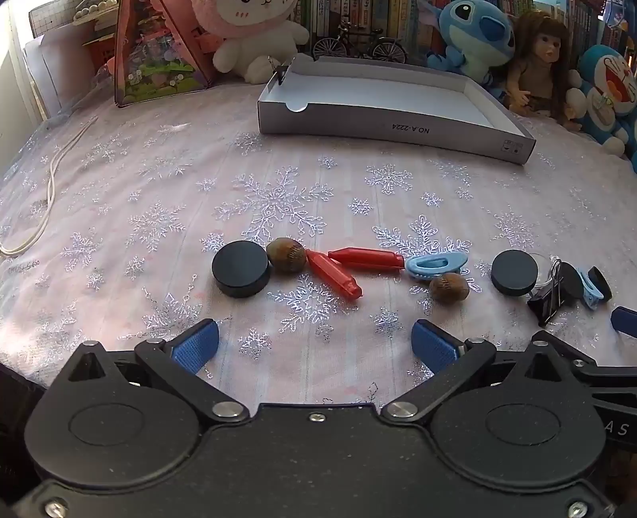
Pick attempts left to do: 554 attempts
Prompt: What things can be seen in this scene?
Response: There are black discs, brown round nuts, red and blue clips, an open shallow box, soft toys, a doll, a small model bicycle and a row of books.

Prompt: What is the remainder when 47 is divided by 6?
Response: The remainder is 5

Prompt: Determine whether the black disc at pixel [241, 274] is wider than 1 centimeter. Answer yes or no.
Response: Yes

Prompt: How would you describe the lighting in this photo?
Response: Bright and fairly even

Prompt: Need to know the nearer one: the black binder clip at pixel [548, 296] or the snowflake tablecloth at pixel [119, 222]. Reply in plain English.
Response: I'd say the black binder clip.

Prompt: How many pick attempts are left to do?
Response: There are 554 attempts left to do.

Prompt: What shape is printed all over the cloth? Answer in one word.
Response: Snowflakes

